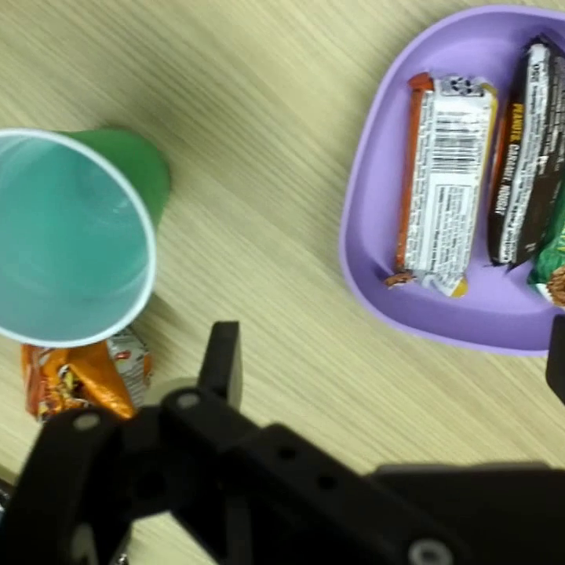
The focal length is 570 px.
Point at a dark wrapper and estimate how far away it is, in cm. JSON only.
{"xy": [535, 132], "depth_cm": 29.6}
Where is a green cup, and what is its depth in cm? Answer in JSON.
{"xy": [43, 198], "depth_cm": 30.0}
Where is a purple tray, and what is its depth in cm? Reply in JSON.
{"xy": [497, 320], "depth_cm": 36.3}
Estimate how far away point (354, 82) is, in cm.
31.6
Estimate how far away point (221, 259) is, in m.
0.357
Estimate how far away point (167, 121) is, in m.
0.324
